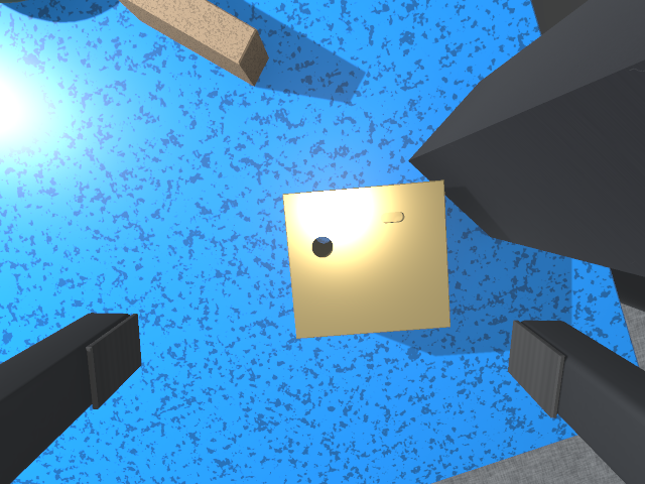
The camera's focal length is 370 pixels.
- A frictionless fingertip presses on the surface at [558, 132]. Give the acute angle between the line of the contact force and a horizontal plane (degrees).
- About 0 degrees.
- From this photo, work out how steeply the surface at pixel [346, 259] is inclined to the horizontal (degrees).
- About 0 degrees.
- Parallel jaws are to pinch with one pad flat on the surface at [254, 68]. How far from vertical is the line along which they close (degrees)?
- About 90 degrees.
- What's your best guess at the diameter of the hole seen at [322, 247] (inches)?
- About 0.4 inches.
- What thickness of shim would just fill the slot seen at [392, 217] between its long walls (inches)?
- About 0.2 inches.
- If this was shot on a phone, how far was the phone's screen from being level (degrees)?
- About 7 degrees.
